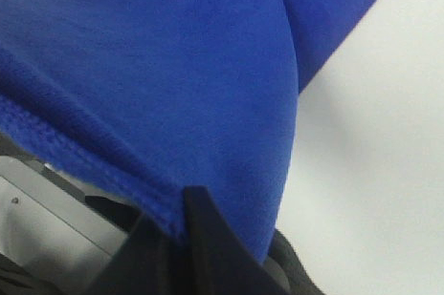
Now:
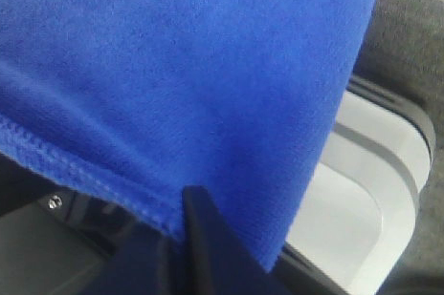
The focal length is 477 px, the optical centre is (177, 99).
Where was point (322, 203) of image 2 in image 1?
out of view
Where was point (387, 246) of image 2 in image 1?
out of view
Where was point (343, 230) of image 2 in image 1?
out of view
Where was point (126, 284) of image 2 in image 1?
on the gripper
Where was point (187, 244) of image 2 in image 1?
on the gripper
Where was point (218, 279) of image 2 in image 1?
on the gripper
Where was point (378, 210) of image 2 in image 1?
out of view
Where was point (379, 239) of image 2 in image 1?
out of view
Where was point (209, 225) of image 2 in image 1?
on the gripper
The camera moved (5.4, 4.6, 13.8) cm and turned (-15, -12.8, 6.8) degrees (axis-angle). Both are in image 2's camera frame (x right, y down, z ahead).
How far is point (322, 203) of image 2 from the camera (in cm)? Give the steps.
Same point in image 1: out of view, so can't triangulate
Estimated depth ≈ 45.9 cm
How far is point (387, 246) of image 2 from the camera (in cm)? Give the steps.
Same point in image 1: out of view, so can't triangulate
Estimated depth ≈ 44.4 cm
